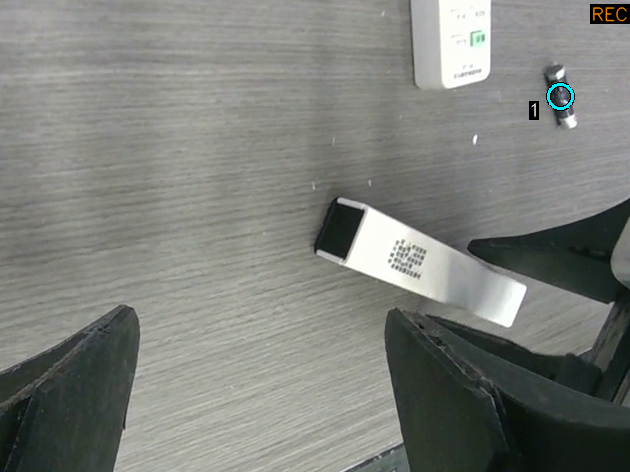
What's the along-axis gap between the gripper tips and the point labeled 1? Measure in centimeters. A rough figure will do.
19 cm
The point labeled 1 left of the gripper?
no
